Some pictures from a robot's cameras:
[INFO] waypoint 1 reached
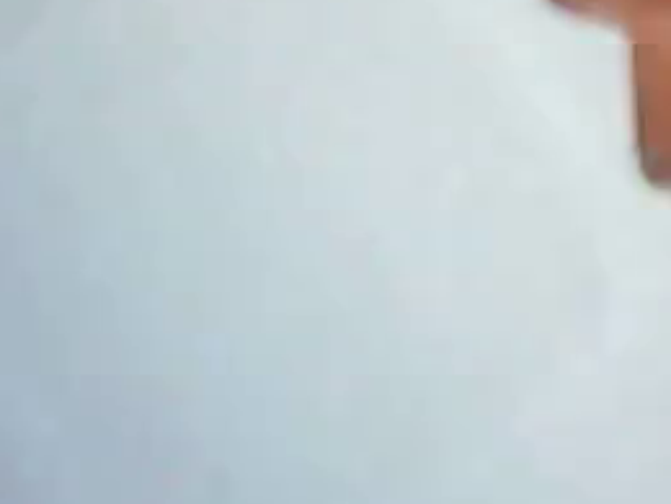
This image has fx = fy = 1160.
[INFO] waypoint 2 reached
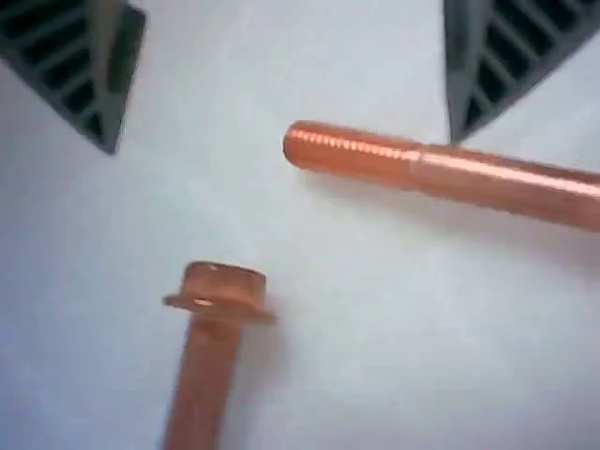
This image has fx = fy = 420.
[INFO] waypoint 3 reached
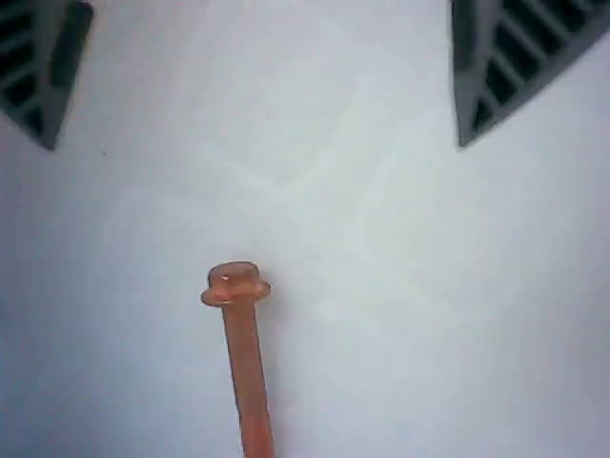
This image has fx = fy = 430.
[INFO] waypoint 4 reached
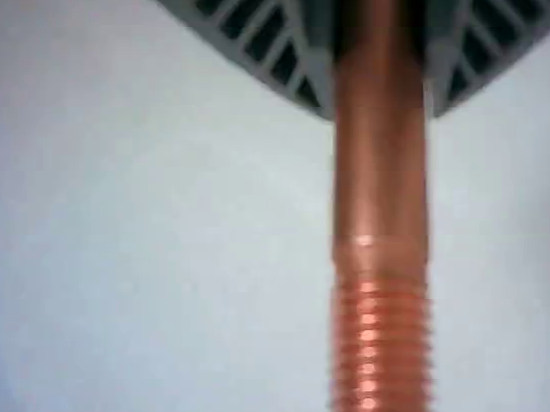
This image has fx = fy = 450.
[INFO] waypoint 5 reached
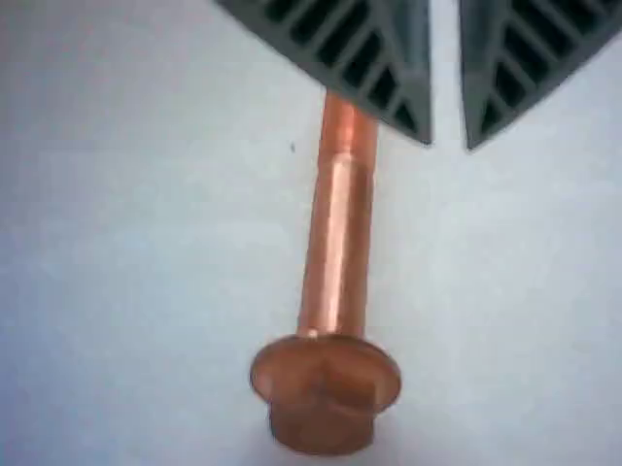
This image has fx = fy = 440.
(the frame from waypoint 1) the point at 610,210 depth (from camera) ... 247mm
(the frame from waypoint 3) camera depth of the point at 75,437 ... 224mm
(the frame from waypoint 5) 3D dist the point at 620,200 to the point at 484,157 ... 45mm
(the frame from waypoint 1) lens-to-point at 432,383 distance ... 276mm
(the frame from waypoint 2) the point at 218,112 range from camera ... 162mm
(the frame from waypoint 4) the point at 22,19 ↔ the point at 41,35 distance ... 7mm
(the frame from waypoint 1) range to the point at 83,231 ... 278mm
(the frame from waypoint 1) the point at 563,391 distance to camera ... 269mm
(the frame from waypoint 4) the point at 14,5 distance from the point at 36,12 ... 7mm
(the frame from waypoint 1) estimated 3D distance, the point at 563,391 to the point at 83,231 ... 116mm
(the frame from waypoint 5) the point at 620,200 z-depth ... 144mm
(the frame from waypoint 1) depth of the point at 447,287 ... 264mm
